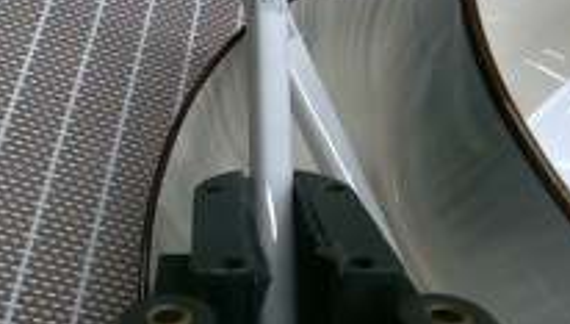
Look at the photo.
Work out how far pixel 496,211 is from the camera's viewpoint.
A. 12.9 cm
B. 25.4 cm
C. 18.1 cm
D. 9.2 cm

D

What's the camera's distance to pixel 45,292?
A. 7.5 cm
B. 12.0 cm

B

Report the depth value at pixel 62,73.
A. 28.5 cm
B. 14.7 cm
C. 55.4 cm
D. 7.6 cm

B

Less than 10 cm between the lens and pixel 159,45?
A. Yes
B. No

B

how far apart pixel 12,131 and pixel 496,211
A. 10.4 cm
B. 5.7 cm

A

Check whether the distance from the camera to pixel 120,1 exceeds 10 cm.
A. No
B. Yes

B

